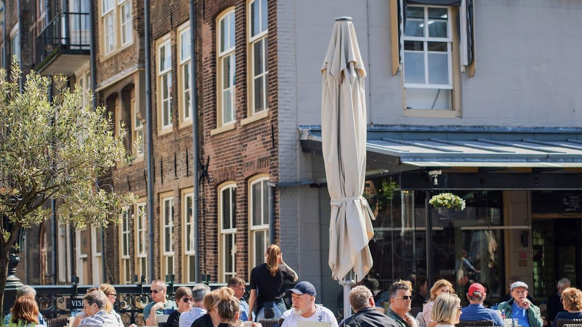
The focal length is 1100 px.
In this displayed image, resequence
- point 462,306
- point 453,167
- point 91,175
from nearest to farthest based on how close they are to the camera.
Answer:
point 91,175
point 453,167
point 462,306

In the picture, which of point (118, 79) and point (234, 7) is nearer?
point (234, 7)

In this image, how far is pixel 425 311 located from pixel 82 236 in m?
18.1

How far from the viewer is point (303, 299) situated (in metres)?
9.89

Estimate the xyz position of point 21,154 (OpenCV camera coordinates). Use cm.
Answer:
(-291, -10, 1180)

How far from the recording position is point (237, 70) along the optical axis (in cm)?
1890

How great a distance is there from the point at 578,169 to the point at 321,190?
3.90 metres

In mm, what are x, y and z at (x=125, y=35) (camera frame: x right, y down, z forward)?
(-3785, -2939, 25199)

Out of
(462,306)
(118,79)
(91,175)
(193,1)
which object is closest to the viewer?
(91,175)

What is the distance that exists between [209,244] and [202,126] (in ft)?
7.44

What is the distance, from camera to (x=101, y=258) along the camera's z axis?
27.3 metres

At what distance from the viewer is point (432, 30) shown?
17921mm

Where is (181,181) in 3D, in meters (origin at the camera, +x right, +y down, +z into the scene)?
(-2.16, 0.36, 21.77)

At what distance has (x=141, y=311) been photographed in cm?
1573

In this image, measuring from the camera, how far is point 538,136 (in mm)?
17988

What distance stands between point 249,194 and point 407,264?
3214 mm

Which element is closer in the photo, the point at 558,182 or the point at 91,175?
the point at 91,175

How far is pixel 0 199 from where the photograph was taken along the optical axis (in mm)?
11809

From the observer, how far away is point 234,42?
1932cm

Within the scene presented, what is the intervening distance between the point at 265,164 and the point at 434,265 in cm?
311

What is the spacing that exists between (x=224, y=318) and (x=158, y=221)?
14123mm

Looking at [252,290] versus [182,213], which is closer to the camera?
[252,290]

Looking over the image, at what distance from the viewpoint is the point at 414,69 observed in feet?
58.2
